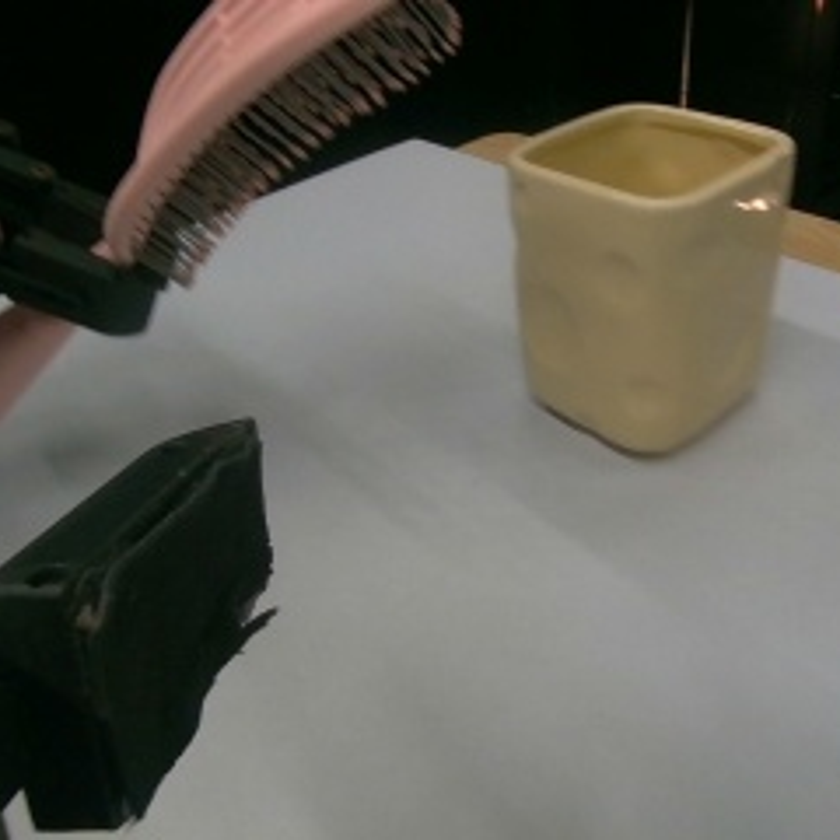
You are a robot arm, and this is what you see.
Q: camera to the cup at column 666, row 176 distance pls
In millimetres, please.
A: About 316 mm.
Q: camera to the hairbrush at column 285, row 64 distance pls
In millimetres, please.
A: About 192 mm.
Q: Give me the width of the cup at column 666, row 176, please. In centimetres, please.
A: About 10 cm.
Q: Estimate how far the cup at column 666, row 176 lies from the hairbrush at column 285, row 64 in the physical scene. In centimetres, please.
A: About 17 cm.
